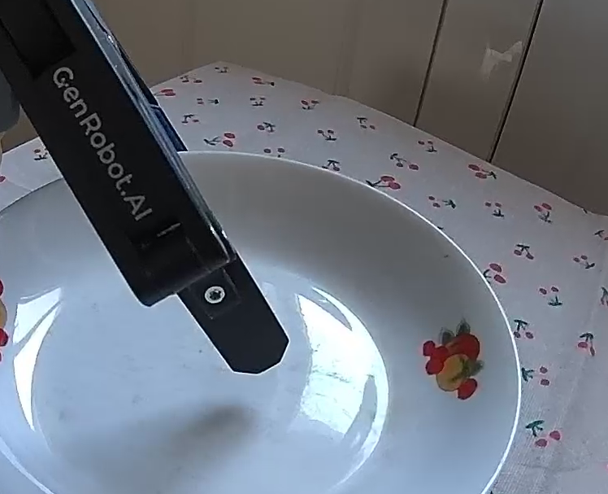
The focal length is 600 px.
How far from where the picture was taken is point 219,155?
214mm

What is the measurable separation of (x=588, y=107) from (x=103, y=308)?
490 millimetres

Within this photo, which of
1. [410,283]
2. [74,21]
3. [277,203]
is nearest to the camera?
[74,21]

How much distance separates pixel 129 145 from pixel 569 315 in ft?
0.68

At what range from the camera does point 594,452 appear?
189mm

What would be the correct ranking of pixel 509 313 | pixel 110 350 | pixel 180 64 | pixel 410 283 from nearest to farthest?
pixel 110 350 → pixel 410 283 → pixel 509 313 → pixel 180 64

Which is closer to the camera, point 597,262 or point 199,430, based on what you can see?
point 199,430

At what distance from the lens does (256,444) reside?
155 millimetres

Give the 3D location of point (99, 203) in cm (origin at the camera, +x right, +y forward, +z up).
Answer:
(-3.7, 10.8, 0.9)

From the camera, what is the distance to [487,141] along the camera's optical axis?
0.58m

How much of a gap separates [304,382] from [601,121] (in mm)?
466

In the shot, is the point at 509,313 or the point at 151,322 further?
the point at 509,313

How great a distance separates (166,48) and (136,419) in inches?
26.28

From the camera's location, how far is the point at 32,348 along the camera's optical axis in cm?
16.1

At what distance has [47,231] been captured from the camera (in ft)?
0.58

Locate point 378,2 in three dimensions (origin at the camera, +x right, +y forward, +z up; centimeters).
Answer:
(7.9, 57.5, 24.9)

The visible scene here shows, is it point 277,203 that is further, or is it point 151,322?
point 277,203

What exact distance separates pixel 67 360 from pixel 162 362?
0.093 ft

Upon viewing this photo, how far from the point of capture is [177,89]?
14.49 inches

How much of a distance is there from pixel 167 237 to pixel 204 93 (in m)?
0.27

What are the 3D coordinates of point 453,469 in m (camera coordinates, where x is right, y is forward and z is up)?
(0.038, 0.137, -0.052)

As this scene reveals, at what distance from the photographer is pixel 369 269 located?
20.1 cm

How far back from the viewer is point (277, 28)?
647 mm
